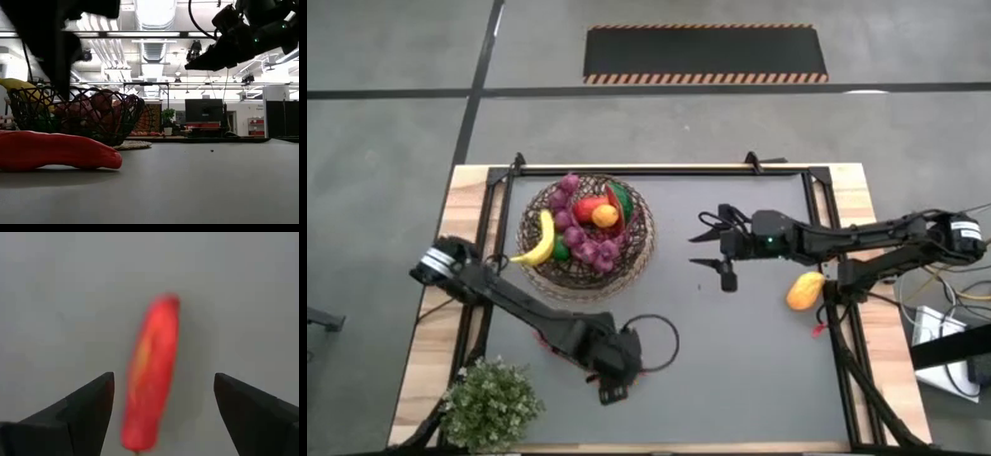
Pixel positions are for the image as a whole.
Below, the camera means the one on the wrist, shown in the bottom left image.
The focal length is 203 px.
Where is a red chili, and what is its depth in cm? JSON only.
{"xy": [151, 372], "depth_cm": 14.4}
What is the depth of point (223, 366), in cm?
18.4
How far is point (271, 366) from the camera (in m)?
0.189
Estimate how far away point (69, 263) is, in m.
0.161
